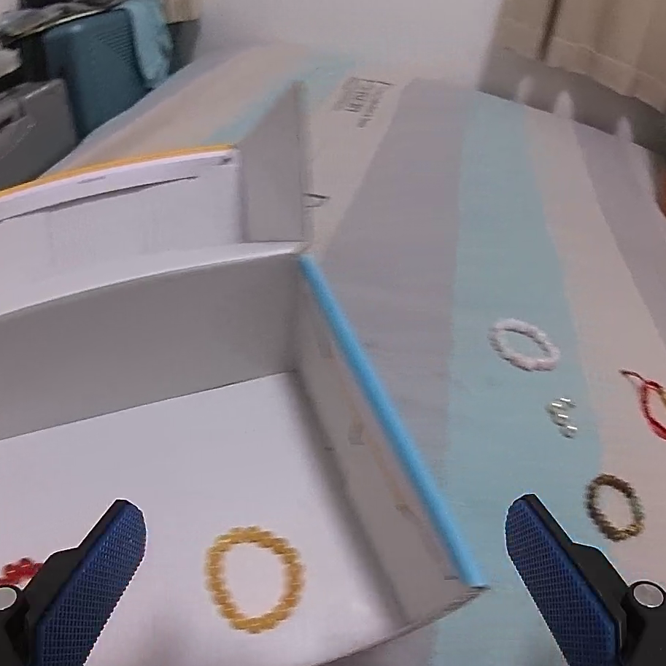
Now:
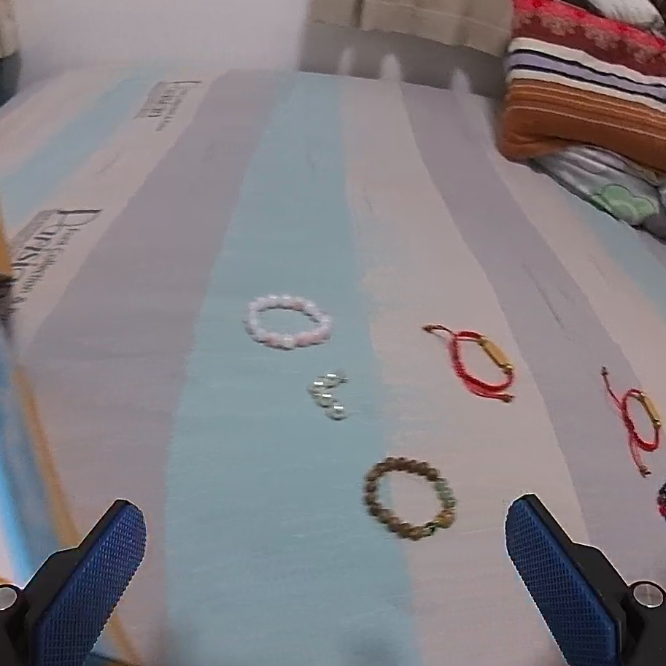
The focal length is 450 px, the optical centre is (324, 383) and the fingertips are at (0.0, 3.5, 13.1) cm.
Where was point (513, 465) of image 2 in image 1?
out of view
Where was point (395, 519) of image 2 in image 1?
[606, 523]
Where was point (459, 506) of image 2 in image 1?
[645, 520]
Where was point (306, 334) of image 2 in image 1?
[542, 360]
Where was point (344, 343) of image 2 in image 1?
[567, 373]
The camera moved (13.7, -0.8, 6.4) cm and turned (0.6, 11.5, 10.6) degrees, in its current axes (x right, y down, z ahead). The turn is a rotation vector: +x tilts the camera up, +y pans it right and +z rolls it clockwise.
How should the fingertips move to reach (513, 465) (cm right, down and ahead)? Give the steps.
Match in image 1: out of view, so can't triangulate
Depth by eye: about 31.6 cm
Right of the camera: about 14.3 cm
Down from the camera: about 6.2 cm
From the fingertips = (right, down, depth) - fingertips = (14.3, 6.2, 31.6) - (0.0, 3.5, 13.1) = (14.3, 2.7, 18.5) cm
Between the fingers? no
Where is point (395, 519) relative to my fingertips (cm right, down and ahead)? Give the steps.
Match in image 1: (606, 523)
Lens distortion: too large to triangulate
Depth by eye: about 27.4 cm
Right of the camera: about 4.5 cm
Down from the camera: about 8.7 cm
From the fingertips = (right, down, depth) - fingertips = (4.5, 8.7, 27.4) - (0.0, 3.5, 13.1) = (4.5, 5.2, 14.3) cm
Between the fingers? no
